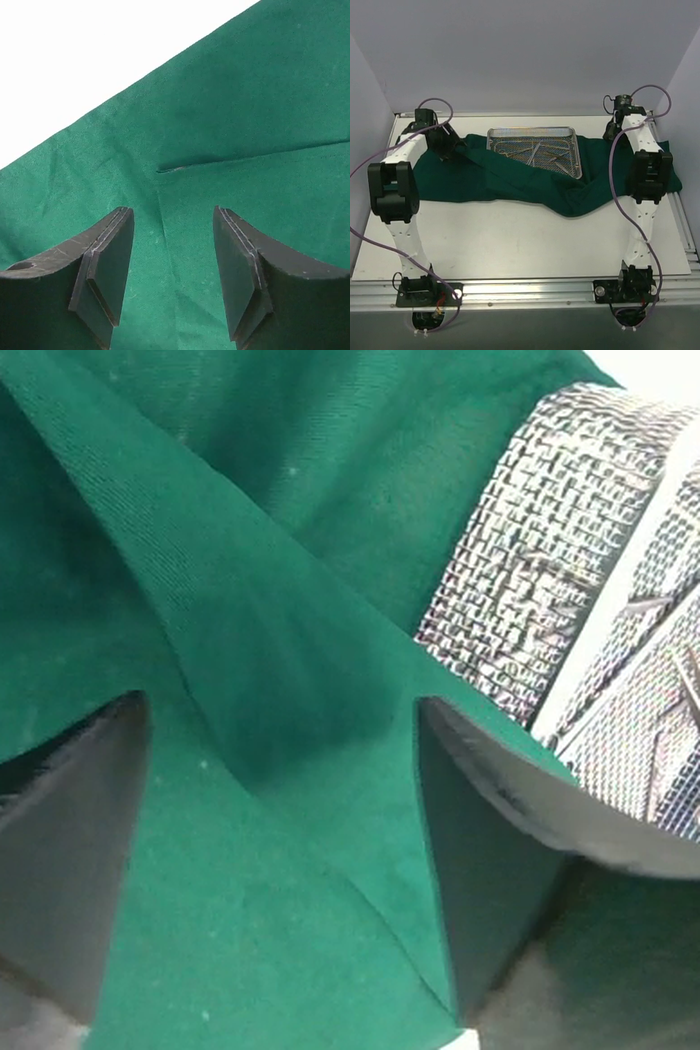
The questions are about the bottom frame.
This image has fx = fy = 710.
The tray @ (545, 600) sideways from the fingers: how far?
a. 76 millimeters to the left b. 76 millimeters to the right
b
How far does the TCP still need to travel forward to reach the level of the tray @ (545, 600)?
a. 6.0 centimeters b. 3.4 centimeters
a
